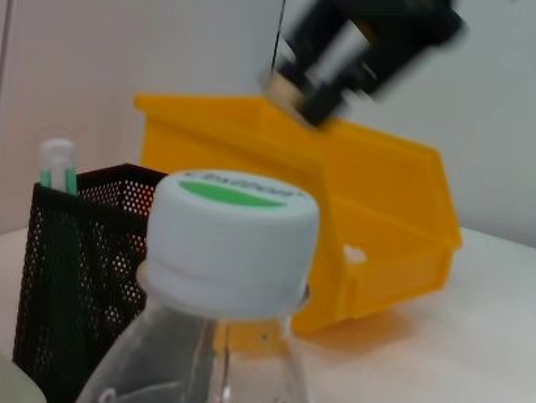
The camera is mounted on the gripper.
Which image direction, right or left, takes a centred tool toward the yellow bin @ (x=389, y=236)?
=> right
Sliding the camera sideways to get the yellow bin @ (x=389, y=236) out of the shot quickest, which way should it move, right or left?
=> left
